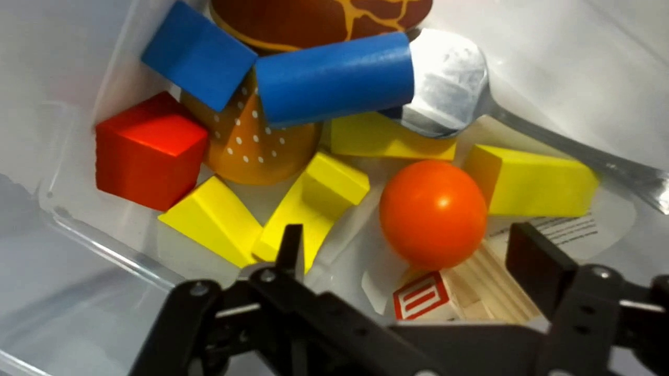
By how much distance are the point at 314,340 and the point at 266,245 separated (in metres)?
0.107

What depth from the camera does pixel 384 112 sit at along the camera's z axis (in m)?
0.171

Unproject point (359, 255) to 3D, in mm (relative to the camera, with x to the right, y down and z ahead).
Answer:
(13, 39, 227)

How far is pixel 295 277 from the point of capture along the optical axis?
0.125 metres

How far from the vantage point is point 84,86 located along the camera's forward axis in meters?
0.140

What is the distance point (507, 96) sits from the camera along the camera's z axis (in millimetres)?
187

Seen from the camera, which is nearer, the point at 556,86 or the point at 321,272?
the point at 556,86

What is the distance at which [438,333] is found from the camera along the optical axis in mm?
93

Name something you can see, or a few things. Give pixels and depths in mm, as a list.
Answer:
- orange ball [434,214]: 161 mm

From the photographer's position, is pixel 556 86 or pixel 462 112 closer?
pixel 462 112

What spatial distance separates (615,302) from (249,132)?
0.146m

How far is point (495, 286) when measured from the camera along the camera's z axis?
0.212m

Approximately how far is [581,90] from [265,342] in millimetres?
188

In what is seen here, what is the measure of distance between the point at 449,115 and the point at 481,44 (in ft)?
0.143

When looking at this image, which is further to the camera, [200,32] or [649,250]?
[649,250]

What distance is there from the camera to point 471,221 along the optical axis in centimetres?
16.2

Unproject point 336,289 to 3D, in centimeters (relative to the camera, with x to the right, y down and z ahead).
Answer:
(-0.1, 6.2, 24.2)

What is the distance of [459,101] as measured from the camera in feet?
0.556
